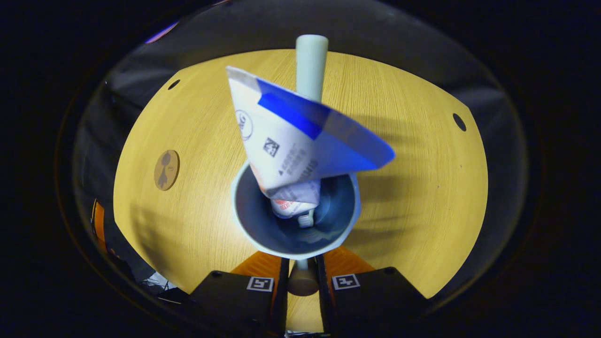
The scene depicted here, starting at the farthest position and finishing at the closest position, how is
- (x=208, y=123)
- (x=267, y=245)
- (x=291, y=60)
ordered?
(x=291, y=60)
(x=208, y=123)
(x=267, y=245)

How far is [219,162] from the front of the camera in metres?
0.202

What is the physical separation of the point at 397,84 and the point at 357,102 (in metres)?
0.149

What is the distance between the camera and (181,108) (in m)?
0.241

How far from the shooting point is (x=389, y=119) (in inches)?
8.06

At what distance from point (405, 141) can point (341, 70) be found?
0.209m

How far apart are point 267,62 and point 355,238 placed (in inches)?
16.99

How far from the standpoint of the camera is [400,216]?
0.169 metres

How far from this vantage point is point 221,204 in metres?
0.187

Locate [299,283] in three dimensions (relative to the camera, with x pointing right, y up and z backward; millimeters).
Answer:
(-1, -81, -73)

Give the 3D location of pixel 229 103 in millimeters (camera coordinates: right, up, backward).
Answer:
(-134, 145, -230)

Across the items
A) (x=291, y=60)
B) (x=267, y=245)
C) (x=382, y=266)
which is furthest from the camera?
(x=291, y=60)

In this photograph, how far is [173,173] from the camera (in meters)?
0.198

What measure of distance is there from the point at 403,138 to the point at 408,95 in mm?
144

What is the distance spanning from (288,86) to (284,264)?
0.960 feet

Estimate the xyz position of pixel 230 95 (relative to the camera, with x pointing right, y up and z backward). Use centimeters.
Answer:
(-14.0, 17.4, -23.6)

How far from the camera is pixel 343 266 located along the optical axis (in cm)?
8.0

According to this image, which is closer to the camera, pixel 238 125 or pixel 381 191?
pixel 381 191

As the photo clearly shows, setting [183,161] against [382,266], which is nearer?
[382,266]

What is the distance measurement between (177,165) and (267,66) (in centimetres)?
30.0

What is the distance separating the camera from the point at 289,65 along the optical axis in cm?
25.1

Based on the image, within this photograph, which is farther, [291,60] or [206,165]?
[291,60]

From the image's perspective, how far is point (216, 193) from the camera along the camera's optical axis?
0.190 metres
